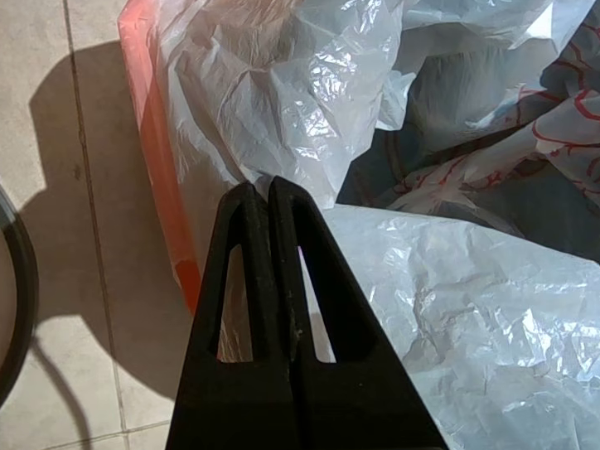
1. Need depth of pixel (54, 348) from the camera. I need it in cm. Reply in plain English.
Its depth is about 35.5 cm.
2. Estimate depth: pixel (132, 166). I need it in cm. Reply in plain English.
37.6 cm, roughly.
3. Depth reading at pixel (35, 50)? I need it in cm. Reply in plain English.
Close to 34.7 cm.
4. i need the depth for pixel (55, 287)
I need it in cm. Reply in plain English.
Roughly 35.6 cm from the viewpoint.
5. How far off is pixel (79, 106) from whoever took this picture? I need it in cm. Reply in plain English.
About 36.0 cm.
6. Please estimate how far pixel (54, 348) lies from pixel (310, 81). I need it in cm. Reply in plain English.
Straight line: 29.7 cm.
